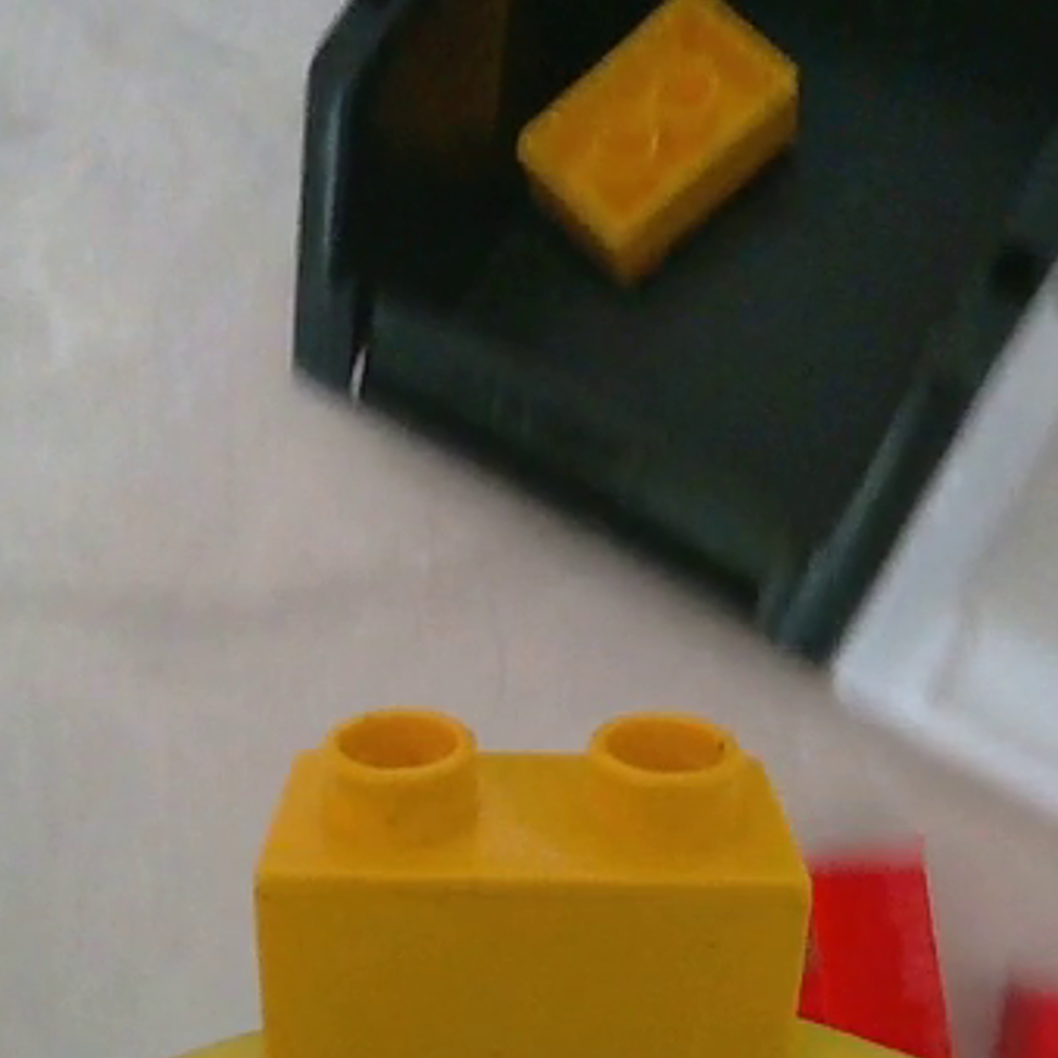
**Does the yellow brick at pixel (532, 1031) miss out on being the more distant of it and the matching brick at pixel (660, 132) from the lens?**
yes

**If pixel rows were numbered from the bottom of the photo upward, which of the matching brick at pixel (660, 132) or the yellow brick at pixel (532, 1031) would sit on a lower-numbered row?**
the yellow brick

